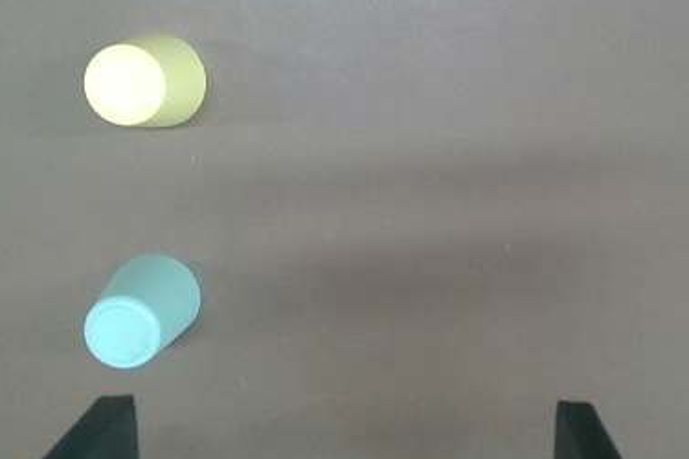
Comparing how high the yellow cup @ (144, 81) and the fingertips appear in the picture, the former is higher.
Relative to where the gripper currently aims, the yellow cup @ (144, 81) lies 16cm to the left and 7cm up.
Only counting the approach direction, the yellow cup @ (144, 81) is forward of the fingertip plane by 34cm.
